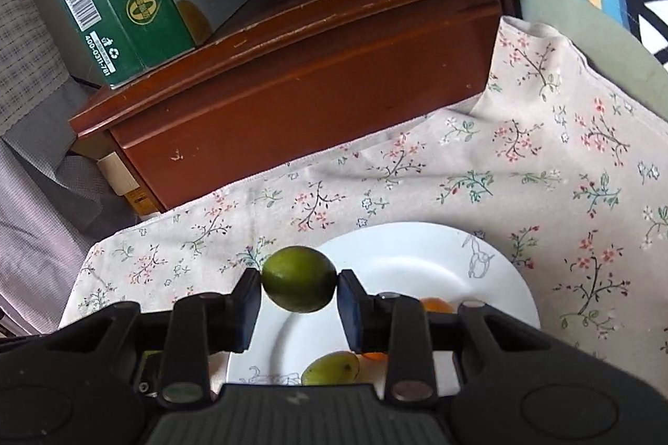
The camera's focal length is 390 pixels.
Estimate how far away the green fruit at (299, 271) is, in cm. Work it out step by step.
Real span ~ 2.5 cm
Endpoints: (299, 246), (299, 312)
Apparent span = 312 - 246 = 66 px
Distance from the camera = focal length * real span / apparent span = 390 * 2.5 / 66 = 14.8 cm
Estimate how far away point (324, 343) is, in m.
0.249
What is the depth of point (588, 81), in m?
0.211
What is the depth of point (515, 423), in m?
0.044
